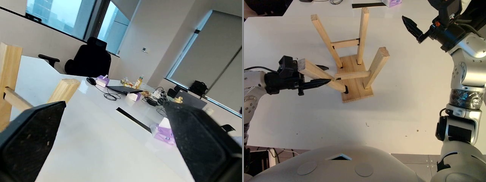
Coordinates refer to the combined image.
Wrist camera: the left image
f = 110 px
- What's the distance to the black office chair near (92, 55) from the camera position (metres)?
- About 1.525 meters.
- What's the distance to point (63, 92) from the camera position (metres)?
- About 0.183 meters.
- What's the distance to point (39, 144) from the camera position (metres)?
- About 0.066 meters.
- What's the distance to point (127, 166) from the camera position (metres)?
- About 0.379 meters.
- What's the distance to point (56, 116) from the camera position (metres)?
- About 0.082 meters.
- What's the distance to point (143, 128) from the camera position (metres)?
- About 0.653 meters.
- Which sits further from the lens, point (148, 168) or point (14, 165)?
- Farther: point (148, 168)
